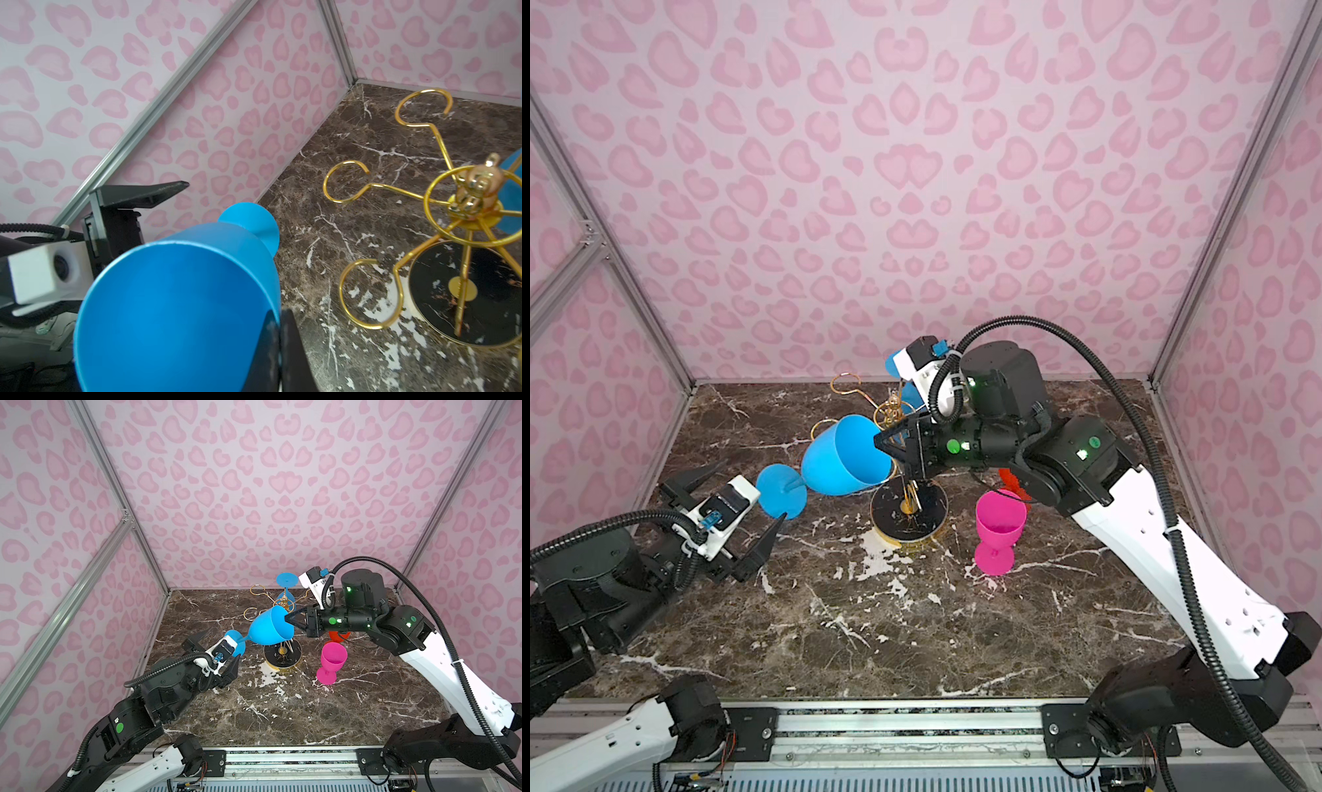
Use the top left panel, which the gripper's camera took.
**Question:** Distance from the rack at 474,196 to the point at 520,24, in cm? Answer in JSON.
**Answer:** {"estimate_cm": 47.6}

**Question:** Which has the larger distance to the camera, the rack at 474,196 or the point at 415,140? Answer in JSON.
**Answer:** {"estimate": "point at 415,140"}

**Question:** Give the depth of the point at 196,168 relative to the camera. I need it in cm. Answer in JSON.
**Answer:** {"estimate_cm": 69.3}

**Question:** which one is more distant the point at 118,316 or the point at 299,249
Answer in JSON.
**Answer:** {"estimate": "point at 299,249"}

**Question:** What's the depth of the point at 520,24 in this frame, in cm? Answer in JSON.
**Answer:** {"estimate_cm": 36.0}

